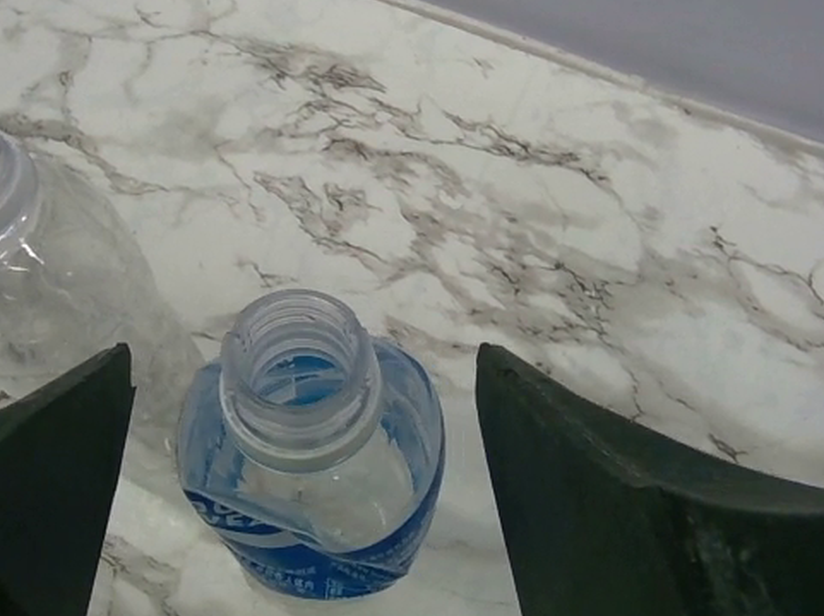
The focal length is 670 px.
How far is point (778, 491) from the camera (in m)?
0.068
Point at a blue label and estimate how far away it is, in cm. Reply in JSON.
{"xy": [293, 567], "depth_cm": 16.5}
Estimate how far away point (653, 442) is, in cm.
8.9
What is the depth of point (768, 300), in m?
0.350
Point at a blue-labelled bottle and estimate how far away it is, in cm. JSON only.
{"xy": [312, 430], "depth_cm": 12.5}
